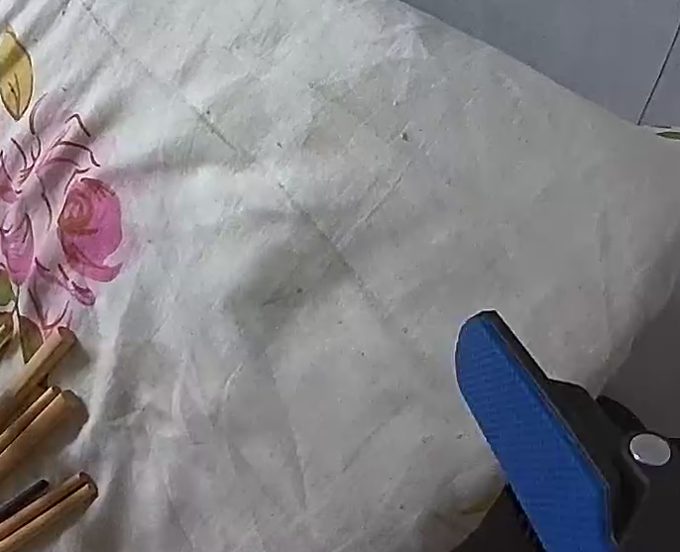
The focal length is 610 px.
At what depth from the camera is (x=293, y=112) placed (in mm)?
179

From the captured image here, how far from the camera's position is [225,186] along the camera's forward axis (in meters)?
0.19

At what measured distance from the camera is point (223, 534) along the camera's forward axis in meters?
0.18

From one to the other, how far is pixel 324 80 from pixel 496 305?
8.2 centimetres

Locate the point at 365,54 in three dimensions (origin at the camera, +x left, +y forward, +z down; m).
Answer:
(-0.009, 0.172, -0.064)

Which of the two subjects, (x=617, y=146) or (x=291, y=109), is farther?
(x=291, y=109)

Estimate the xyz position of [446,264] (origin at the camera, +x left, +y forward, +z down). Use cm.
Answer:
(-2.8, 16.2, -0.3)

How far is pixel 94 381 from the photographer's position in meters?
0.20

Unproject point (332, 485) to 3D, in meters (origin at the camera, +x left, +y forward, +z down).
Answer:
(0.000, 0.170, 0.061)

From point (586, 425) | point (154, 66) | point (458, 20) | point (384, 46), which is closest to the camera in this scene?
point (586, 425)

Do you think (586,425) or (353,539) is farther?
(353,539)

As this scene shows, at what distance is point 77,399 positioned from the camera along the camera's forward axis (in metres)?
0.20

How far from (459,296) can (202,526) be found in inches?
4.21

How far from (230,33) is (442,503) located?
0.525ft

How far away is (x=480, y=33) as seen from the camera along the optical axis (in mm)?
477

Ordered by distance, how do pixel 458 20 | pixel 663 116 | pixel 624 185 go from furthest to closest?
pixel 458 20 > pixel 663 116 > pixel 624 185

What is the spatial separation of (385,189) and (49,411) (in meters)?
0.14

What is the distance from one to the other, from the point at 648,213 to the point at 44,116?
21.7cm

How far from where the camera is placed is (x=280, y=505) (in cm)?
17.5

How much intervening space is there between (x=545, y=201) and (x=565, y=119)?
0.02m

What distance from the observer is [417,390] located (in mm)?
164

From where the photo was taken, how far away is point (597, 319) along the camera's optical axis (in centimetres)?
15.0

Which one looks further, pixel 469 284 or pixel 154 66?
pixel 154 66
